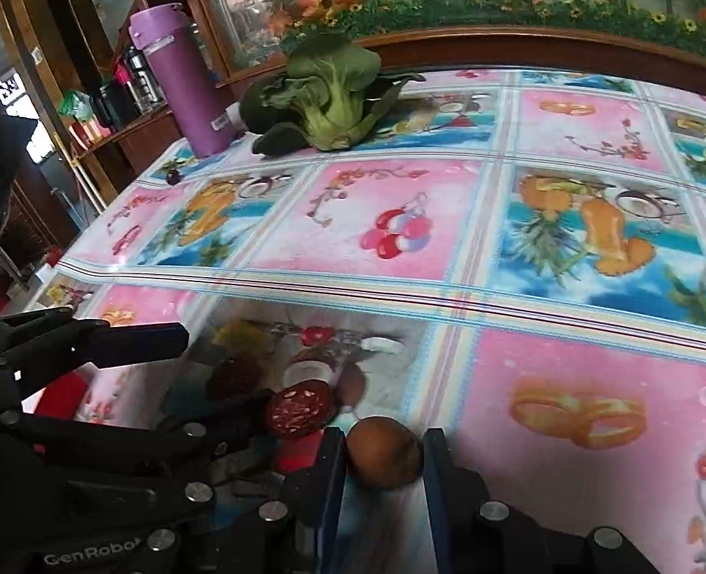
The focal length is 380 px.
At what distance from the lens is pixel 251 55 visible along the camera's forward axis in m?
1.200

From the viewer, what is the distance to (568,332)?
139mm

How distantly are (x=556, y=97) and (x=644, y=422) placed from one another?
1.060 feet

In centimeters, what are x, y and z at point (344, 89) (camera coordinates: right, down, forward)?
(-1.0, -17.0, 29.4)

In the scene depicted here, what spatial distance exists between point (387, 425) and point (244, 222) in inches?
8.24

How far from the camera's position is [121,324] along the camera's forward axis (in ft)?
0.778

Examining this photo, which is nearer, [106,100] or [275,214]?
[275,214]

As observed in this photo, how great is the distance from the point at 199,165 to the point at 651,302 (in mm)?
464

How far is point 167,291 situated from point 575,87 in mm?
416

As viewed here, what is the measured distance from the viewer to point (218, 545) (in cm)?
6.6

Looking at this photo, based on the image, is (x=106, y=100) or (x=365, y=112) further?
(x=106, y=100)

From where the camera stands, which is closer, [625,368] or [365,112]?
[625,368]

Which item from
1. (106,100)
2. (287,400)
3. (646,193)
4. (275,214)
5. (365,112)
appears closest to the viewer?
(287,400)

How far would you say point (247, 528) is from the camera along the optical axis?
68 millimetres

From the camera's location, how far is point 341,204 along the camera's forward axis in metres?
0.252

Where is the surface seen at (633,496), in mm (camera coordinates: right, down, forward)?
(94, 67, 86)

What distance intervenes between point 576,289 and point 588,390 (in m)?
0.053

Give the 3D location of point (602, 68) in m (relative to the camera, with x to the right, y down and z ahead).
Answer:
(0.672, -0.653, 0.767)

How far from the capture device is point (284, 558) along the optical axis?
6.4 cm

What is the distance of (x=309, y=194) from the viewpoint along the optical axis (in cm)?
27.6

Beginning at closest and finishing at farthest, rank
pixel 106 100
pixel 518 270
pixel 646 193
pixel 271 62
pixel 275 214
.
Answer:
1. pixel 518 270
2. pixel 646 193
3. pixel 275 214
4. pixel 271 62
5. pixel 106 100

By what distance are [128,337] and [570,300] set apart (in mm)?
205

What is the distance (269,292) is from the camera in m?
0.208
